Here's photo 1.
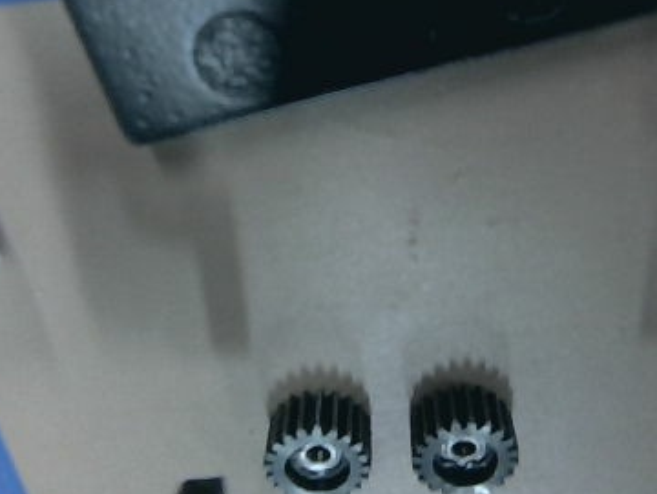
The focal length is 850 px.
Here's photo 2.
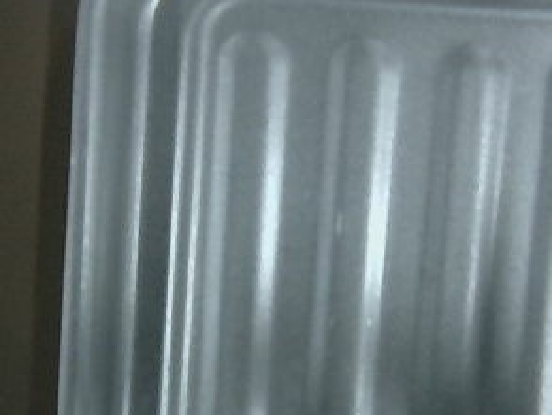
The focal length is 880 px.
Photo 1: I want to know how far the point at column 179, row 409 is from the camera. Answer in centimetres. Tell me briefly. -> About 17.9 centimeters.
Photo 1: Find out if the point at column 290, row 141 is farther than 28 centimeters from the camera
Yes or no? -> No.
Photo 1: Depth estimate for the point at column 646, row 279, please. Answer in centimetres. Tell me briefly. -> Maybe 15.8 centimeters.
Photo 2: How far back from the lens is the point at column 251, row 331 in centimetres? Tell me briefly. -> Depth: 16.6 centimeters.
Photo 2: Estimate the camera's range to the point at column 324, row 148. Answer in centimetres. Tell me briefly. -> Its depth is about 16.4 centimeters.
